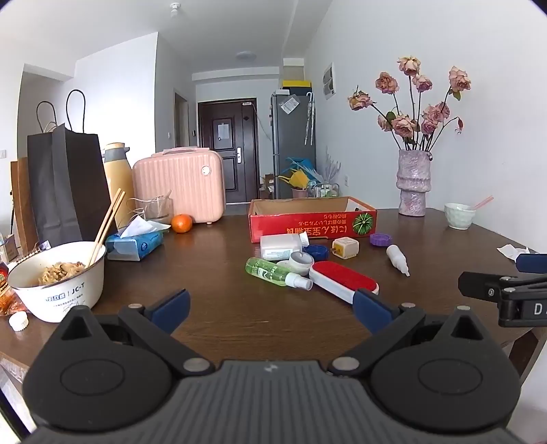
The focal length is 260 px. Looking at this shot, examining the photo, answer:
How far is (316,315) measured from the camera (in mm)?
335

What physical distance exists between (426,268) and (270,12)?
3058mm

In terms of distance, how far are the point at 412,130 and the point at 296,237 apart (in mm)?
495

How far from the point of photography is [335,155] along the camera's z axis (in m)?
2.473

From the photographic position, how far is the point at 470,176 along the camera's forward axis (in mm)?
718

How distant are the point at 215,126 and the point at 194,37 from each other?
7.084 ft

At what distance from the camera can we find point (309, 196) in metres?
2.677

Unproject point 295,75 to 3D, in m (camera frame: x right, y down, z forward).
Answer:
(0.370, -2.405, 3.510)

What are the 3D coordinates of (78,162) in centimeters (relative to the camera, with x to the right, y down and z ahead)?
(-41.8, -14.1, 42.3)

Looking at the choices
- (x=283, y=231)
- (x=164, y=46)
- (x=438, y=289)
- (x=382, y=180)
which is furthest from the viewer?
(x=164, y=46)

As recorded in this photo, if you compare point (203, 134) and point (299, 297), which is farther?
point (203, 134)

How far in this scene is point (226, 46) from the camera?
10.057 feet

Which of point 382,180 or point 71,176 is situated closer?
point 71,176

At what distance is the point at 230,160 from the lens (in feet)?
16.125

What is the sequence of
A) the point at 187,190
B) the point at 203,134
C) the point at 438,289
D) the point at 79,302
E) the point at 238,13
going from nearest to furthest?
the point at 79,302
the point at 438,289
the point at 187,190
the point at 238,13
the point at 203,134

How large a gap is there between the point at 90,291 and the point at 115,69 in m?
3.399

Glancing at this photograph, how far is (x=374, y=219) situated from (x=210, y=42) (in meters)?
3.662

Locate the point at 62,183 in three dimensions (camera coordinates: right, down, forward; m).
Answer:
(-0.413, -0.086, 0.372)

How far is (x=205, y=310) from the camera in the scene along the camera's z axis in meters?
0.352

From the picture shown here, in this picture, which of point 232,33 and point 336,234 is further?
point 232,33

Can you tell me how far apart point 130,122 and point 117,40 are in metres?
1.231

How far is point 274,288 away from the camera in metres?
0.414

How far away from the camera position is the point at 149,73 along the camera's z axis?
2.415 metres
